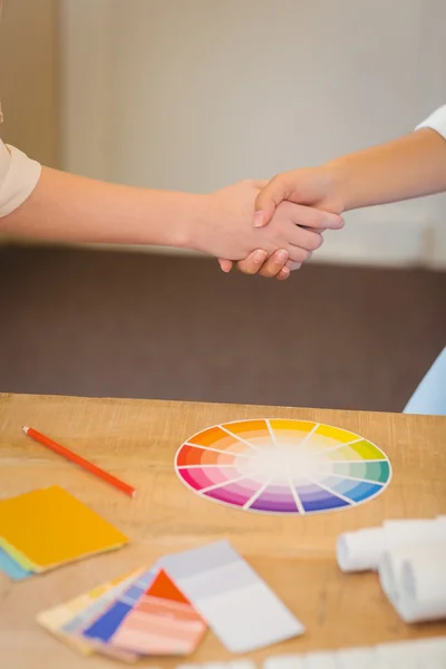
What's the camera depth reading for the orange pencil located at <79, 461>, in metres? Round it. About 1.8 meters.
